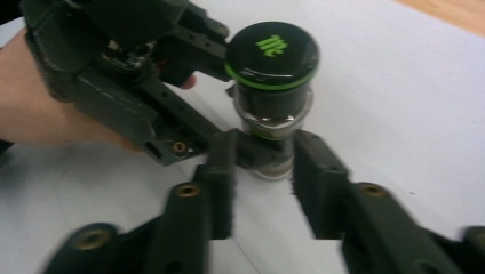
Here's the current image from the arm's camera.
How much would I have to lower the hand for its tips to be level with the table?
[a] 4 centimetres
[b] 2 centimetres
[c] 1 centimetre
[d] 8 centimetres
[d]
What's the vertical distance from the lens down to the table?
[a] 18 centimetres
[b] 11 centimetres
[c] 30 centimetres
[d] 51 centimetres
[a]
